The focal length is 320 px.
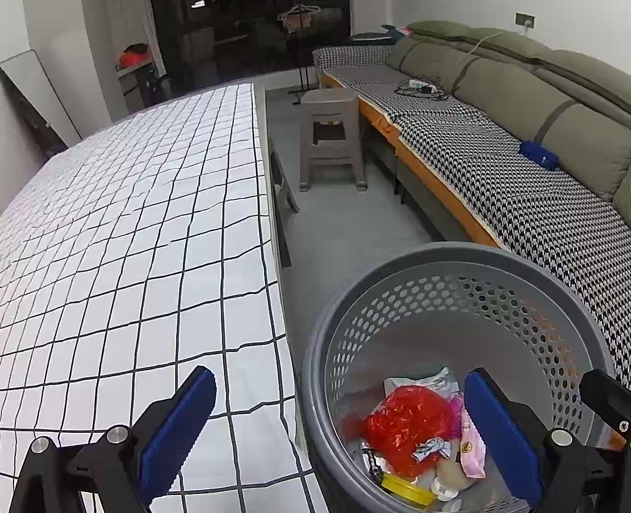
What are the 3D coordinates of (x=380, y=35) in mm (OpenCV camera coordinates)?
(559, -2113, 2415)

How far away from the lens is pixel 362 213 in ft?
5.063

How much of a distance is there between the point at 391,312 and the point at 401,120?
1176mm

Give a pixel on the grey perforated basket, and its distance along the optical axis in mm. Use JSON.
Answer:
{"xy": [443, 257], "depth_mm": 294}

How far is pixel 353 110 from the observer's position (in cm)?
145.6

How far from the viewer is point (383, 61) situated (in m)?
2.409

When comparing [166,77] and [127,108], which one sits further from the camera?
[166,77]

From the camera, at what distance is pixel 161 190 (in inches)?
15.52

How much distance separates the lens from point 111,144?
0.662 meters

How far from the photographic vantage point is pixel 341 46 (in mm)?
2327

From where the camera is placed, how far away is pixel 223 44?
2.872 metres

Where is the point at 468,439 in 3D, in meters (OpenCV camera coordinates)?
(0.190, 0.229, 0.313)

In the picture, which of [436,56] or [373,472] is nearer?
[373,472]

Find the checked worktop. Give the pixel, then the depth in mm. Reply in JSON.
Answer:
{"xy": [109, 246], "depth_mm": 319}

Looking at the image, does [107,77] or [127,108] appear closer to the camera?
[107,77]

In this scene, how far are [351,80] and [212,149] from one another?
1863mm

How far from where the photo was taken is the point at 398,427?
33.3 centimetres

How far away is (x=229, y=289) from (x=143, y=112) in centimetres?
95.8

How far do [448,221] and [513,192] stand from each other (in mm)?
297
